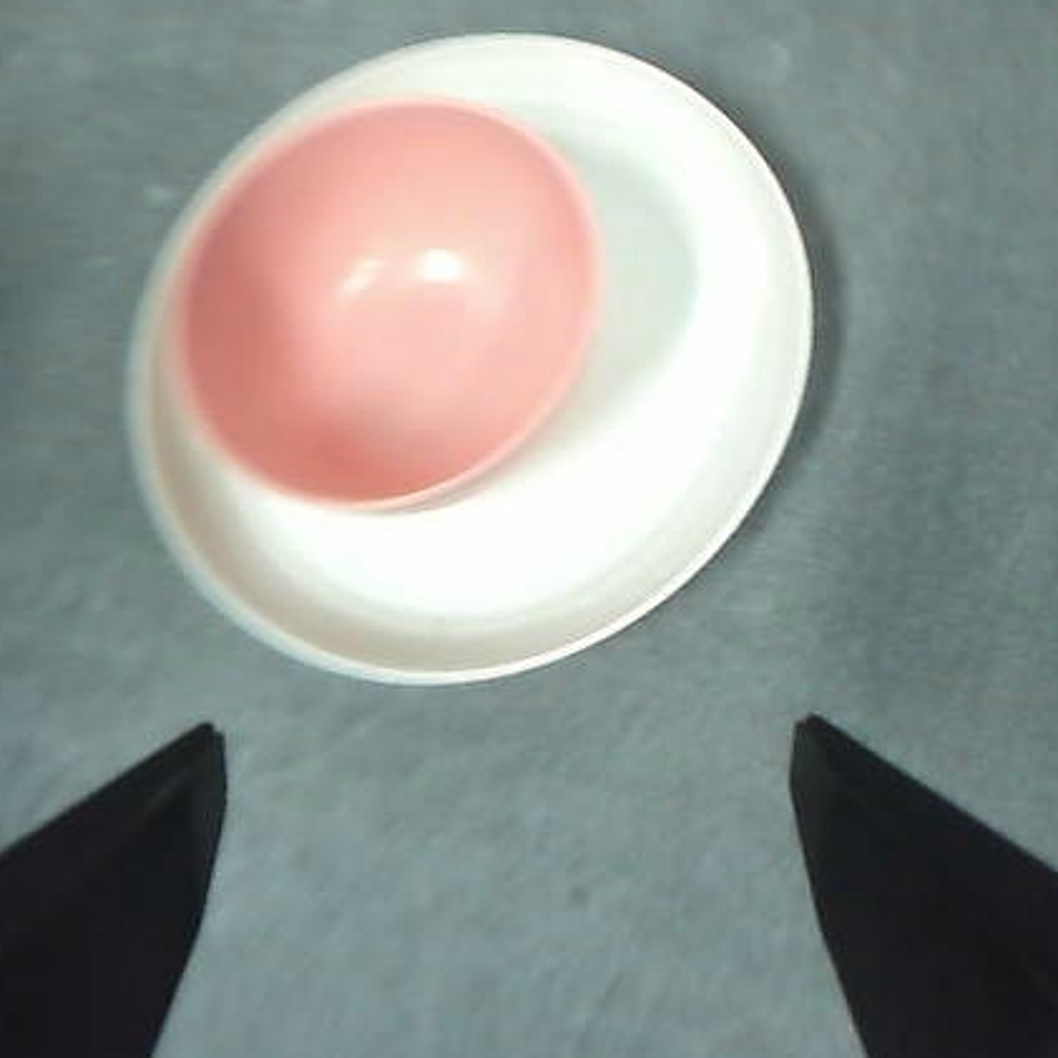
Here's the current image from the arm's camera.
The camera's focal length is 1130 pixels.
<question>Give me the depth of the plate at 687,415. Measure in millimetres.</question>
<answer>338mm.</answer>
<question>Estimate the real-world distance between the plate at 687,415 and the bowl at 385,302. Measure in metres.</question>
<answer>0.108m.</answer>
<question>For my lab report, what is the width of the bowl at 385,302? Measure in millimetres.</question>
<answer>125mm.</answer>
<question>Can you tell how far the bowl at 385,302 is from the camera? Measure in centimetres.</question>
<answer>37.4cm.</answer>
